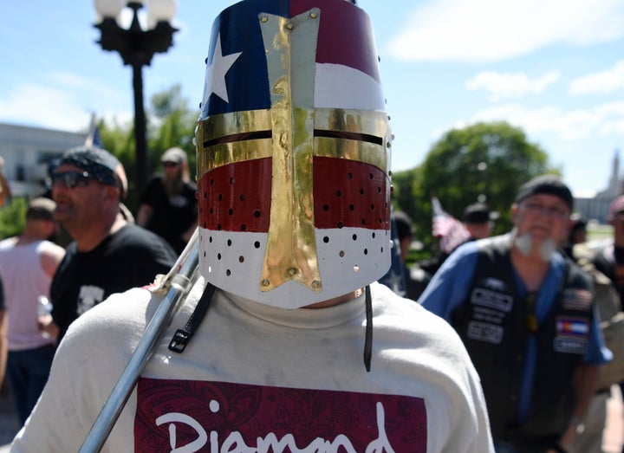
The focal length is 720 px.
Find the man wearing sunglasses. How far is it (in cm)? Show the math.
Position in the image: (97, 237)
Opposite edges: (94, 147), (99, 301)
Size in pixels = √((99 - 94)² + (301 - 147)²) = 154 px
Real size ≈ 58.6 cm
Depth = focal length × real size / size in pixels = 720 × 58.6 / 154 = 274.0 cm
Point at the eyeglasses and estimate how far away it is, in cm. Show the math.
Position in the image: (72, 178)
Opposite edges: (52, 177), (90, 178)
Size in pixels = √((90 - 52)² + (178 - 177)²) = 38 px
Real size ≈ 14.7 cm
Depth = focal length × real size / size in pixels = 720 × 14.7 / 38 = 278.5 cm
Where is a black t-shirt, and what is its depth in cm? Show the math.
Position in the image: (107, 271)
Opposite edges: (52, 301), (163, 240)
Size in pixels = √((163 - 52)² + (301 - 240)²) = 127 px
Real size ≈ 46.8 cm
Depth = focal length × real size / size in pixels = 720 × 46.8 / 127 = 265.3 cm
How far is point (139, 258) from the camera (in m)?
2.66
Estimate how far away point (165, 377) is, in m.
1.70
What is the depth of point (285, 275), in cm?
169.4
